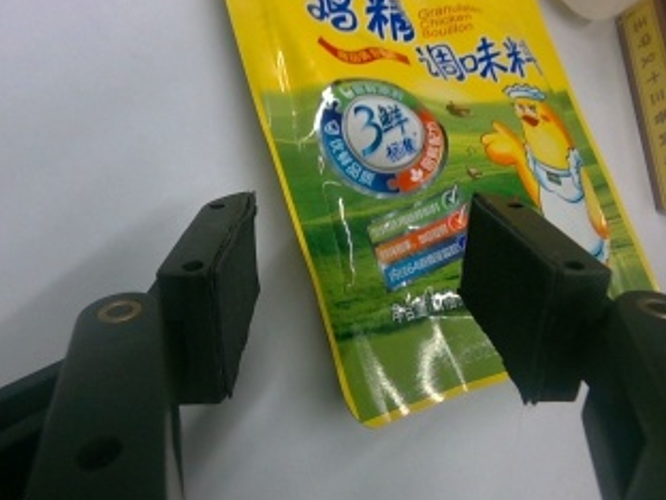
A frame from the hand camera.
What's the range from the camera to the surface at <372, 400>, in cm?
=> roughly 11.4 cm
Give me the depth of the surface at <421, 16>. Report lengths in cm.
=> roughly 17.5 cm
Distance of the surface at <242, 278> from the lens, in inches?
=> roughly 3.7 in
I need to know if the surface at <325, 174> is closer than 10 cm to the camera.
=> no
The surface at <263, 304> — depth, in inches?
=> roughly 5.1 in
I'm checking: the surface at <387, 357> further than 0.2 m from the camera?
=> no
